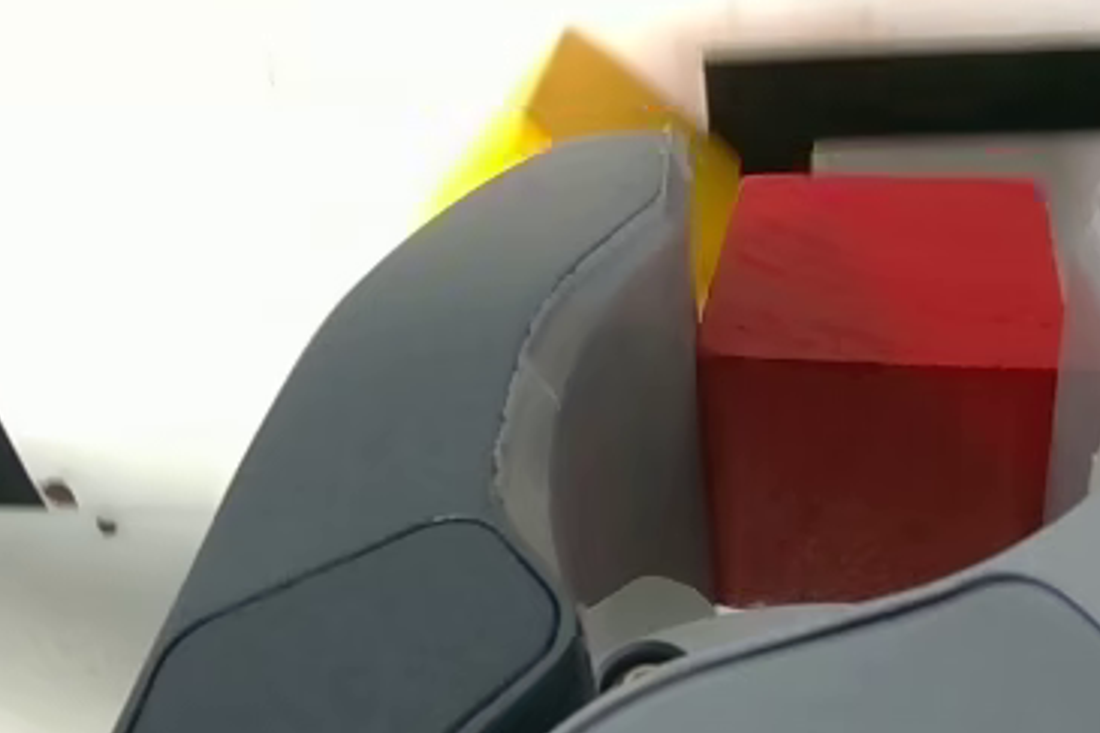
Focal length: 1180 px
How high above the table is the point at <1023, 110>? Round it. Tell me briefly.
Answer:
Measured up from the table, the point at <1023, 110> is at 0 cm.
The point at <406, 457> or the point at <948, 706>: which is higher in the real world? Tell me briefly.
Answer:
Of the point at <406, 457> and the point at <948, 706>, the point at <948, 706> is higher.
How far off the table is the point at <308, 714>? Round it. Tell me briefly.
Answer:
Measured up from the table, the point at <308, 714> is at 15 cm.
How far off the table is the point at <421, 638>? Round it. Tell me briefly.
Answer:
Relative to the table, the height of the point at <421, 638> is 15 cm.
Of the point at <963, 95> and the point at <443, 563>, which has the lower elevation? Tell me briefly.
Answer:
Of the point at <963, 95> and the point at <443, 563>, the point at <963, 95> is lower.
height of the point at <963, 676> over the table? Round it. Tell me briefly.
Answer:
Measured up from the table, the point at <963, 676> is at 15 cm.
